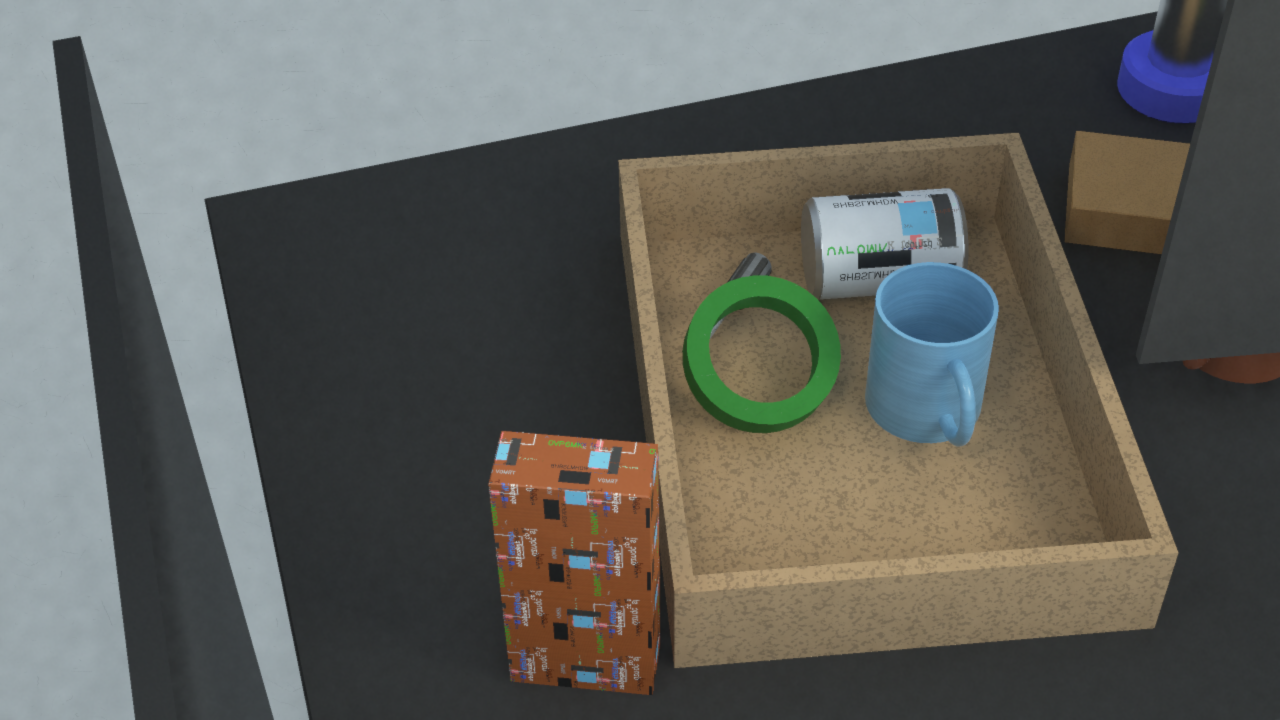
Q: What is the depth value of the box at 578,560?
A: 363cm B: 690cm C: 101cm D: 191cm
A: C: 101cm
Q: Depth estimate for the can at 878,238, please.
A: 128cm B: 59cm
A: A: 128cm
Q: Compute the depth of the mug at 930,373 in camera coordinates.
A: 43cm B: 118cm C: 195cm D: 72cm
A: B: 118cm
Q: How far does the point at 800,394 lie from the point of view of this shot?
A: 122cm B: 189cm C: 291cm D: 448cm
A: A: 122cm
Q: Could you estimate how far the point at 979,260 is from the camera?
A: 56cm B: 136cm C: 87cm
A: B: 136cm
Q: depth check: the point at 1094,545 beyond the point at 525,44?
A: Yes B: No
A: B: No
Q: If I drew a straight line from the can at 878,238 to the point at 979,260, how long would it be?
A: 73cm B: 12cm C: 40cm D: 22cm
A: B: 12cm
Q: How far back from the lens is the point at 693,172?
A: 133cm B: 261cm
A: A: 133cm
